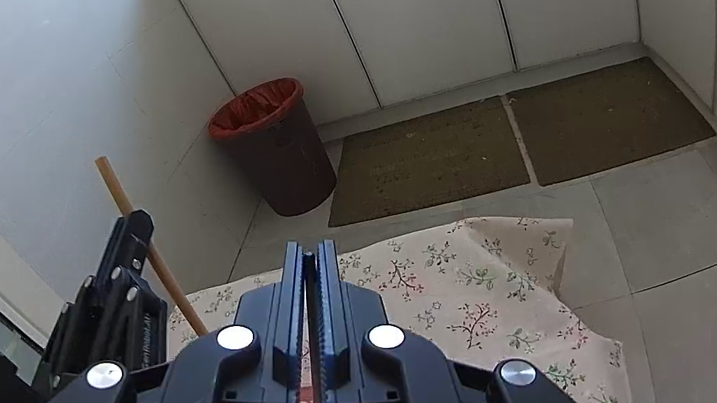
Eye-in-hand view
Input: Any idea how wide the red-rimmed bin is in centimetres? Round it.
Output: 21
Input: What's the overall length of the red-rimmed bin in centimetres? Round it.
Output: 37
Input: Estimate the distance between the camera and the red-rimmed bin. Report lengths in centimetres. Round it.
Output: 95
